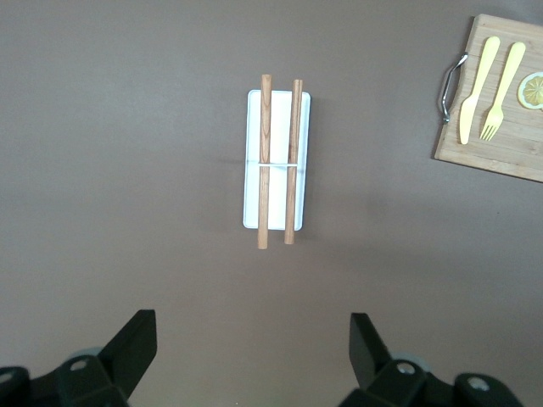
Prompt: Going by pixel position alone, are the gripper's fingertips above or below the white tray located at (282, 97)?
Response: Below.

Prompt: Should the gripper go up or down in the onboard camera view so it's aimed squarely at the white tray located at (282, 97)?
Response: Up.

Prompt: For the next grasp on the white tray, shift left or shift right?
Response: Right.

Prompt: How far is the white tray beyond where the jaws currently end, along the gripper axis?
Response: 15.3 inches.

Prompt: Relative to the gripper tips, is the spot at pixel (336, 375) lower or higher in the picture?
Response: Lower.

